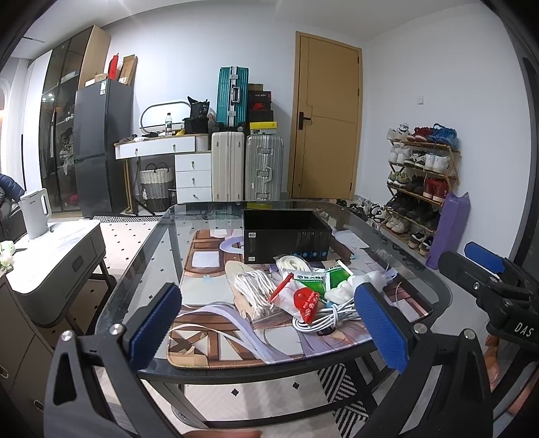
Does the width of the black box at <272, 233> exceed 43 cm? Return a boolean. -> False
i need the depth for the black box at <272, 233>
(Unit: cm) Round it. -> Approx. 38 cm.
